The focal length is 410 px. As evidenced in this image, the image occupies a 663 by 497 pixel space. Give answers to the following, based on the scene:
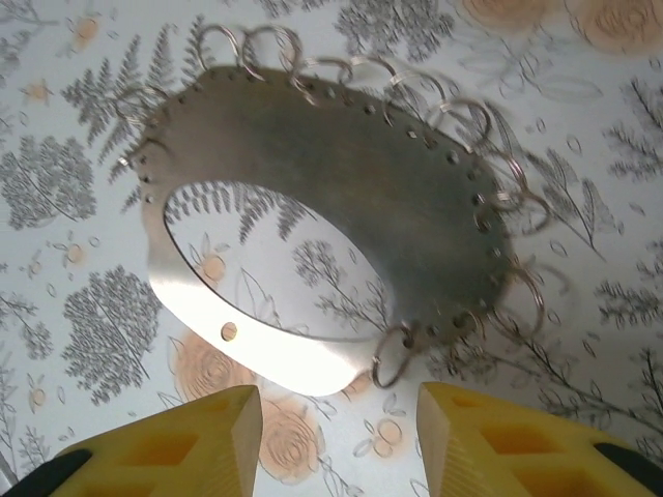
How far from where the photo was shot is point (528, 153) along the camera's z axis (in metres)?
0.144

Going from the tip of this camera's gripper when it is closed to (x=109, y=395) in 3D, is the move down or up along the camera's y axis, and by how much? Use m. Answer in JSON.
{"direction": "down", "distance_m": 0.032}

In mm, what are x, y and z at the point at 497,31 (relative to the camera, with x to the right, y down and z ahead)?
(62, -83, 153)

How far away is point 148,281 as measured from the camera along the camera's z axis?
0.607 feet

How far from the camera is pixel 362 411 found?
151 millimetres

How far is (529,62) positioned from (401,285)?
0.312ft

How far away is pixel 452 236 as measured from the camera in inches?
5.83

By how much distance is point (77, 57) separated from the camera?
21.6cm

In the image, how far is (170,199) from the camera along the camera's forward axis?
0.187 metres

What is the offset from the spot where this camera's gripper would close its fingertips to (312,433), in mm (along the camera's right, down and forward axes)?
(-10, 36, 62)

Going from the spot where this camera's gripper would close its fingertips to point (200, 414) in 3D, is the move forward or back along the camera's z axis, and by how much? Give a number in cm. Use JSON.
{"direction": "back", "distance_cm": 1.8}

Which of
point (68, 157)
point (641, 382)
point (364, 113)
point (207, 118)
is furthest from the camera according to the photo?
point (68, 157)

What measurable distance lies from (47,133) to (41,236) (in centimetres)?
5.7

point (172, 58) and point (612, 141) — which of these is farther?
point (172, 58)

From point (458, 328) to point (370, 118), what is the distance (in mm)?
88

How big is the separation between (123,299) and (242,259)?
65mm

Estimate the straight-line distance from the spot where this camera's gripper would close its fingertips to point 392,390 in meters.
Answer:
0.061

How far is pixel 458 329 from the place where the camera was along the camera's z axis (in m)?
0.144

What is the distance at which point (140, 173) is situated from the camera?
19.4cm

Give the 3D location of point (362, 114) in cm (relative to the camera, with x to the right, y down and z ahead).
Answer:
(1.1, -5.4, 16.4)

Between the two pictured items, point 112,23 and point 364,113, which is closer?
point 364,113

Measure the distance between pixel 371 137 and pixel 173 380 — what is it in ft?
0.438

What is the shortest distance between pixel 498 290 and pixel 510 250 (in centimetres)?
1.5

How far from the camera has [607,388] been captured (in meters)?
0.129

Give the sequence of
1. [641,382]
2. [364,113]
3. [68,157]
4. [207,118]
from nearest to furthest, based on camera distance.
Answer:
[641,382], [364,113], [207,118], [68,157]

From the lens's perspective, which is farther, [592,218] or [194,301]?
[194,301]

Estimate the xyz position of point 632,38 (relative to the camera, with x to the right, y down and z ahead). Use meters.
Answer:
(0.103, -0.073, 0.139)
